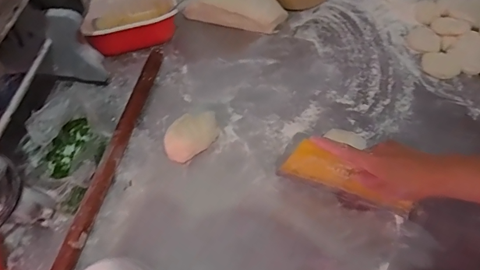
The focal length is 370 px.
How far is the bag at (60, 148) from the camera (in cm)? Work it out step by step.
Edges: (99, 87), (48, 193)
Actual size ≈ 20.0 cm
Size in the image = √((99 - 48)² + (193 - 87)²) = 118 px
Depth = focal length × actual size / size in the image = 370 × 20.0 / 118 = 62.7 cm
